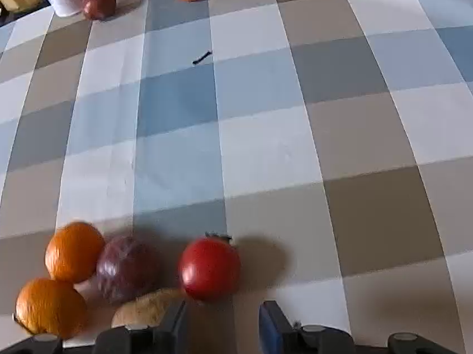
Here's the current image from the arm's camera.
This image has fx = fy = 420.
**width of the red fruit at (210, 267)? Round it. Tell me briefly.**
Looks like 0.04 meters.

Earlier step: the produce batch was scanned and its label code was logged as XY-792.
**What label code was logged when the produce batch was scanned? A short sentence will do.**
The logged label code was XY-792.

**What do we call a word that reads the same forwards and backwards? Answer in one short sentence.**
It is called a palindrome.

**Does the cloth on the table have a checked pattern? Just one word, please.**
Yes

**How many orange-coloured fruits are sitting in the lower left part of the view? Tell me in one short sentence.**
There are two orange-coloured fruits there.

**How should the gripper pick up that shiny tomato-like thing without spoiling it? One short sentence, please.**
Close the fingers gently around its sides so the skin doesn't get squashed or split.

